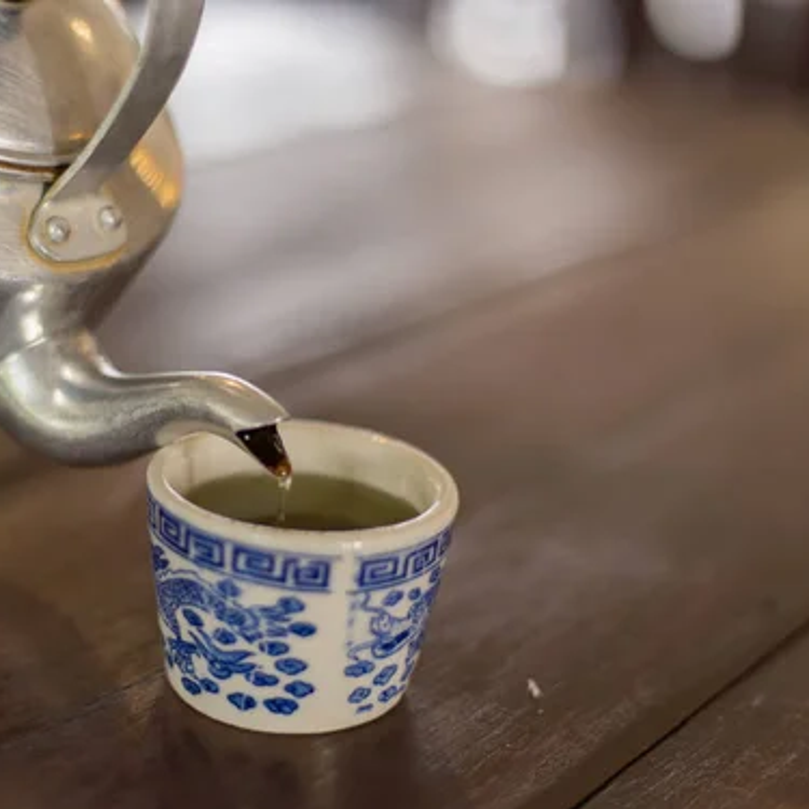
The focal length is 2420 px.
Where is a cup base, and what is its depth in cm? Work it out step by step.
Pixel: (275, 719)
Edges: (171, 689), (398, 706)
Size in the image = √((398 − 171)² + (706 − 689)²) = 228 px
Real size ≈ 5.0 cm
Depth = focal length × real size / size in the image = 2420 × 5.0 / 228 = 53.1 cm
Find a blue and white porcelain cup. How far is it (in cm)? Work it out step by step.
Pixel: (296, 585)
Edges: (169, 678), (447, 473)
Size in the image = √((447 − 169)² + (678 − 473)²) = 345 px
Real size ≈ 7.4 cm
Depth = focal length × real size / size in the image = 2420 × 7.4 / 345 = 51.9 cm
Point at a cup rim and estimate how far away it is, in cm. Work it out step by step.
Pixel: (316, 538)
Edges: (149, 490), (458, 503)
Size in the image = √((458 − 149)² + (503 − 490)²) = 309 px
Real size ≈ 6.6 cm
Depth = focal length × real size / size in the image = 2420 × 6.6 / 309 = 51.7 cm
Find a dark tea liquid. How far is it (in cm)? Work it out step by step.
Pixel: (303, 503)
Edges: (186, 495), (417, 510)
Size in the image = √((417 − 186)² + (510 − 495)²) = 231 px
Real size ≈ 5.3 cm
Depth = focal length × real size / size in the image = 2420 × 5.3 / 231 = 55.5 cm
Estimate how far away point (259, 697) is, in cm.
52.6
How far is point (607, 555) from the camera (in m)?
0.621
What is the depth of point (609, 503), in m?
0.652
